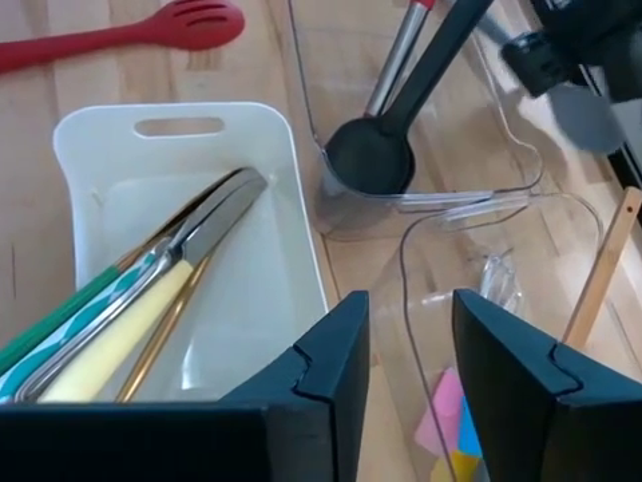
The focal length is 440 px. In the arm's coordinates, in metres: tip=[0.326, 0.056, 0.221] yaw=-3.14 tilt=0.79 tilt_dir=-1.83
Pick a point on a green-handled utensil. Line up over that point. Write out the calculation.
Green-handled utensil: pixel (32, 340)
Spot straight below the gripper: (313, 382)
Error right in the image ≈ -0.147 m
Error up in the image ≈ 0.009 m
Image right, in the arm's axes = (cos(yaw), sin(yaw)) = (cos(-3.14), sin(-3.14)) = (-1.000, -0.002)
Image up, in the arm's axes = (-sin(yaw), cos(yaw)) = (0.002, -1.000)
Move = error right × image right + error up × image up = -0.147 × (-1.000, -0.002) + 0.009 × (0.002, -1.000) = (0.147, -0.009) m
New position = tip + move = (0.326, 0.056) + (0.147, -0.009) = (0.473, 0.047) m
Length of the move = √(0.147² + (-0.009)²) = 0.147 m
Lined up already (within 0.02 m)? 0.147 ≥ 0.02, so no
